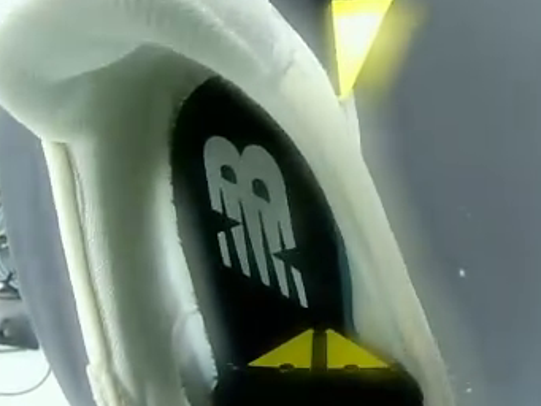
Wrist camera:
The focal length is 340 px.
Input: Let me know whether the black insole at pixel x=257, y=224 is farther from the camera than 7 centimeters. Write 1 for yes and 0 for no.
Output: 1
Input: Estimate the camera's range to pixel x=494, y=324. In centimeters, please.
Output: About 13.8 centimeters from the camera.
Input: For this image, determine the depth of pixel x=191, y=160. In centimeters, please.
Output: I'd say 11.3 centimeters.
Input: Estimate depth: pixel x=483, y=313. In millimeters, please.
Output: Roughly 138 millimeters from the viewpoint.
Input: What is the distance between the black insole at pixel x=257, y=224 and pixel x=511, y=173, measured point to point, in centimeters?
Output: Just about 12.1 centimeters.
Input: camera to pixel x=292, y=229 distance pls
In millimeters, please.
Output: It's roughly 99 millimeters from the lens.
